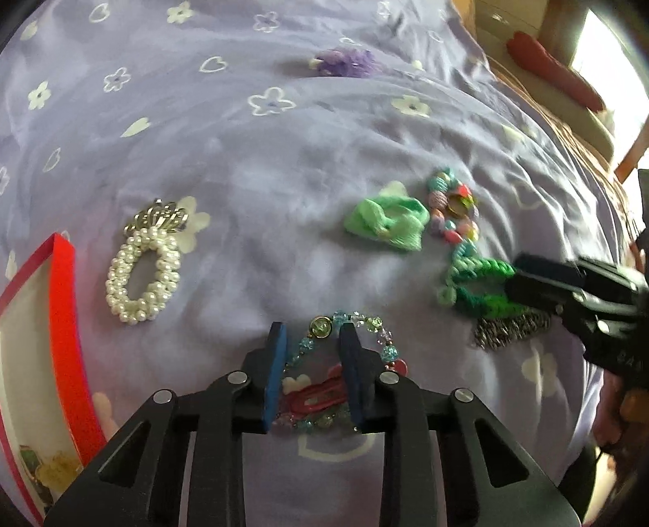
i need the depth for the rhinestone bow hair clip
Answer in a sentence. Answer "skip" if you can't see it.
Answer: skip
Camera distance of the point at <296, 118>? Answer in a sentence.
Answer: The point at <296, 118> has a depth from the camera of 191 mm.
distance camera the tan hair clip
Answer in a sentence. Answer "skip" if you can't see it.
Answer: skip
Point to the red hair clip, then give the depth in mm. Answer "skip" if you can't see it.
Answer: <320, 401>, 102 mm
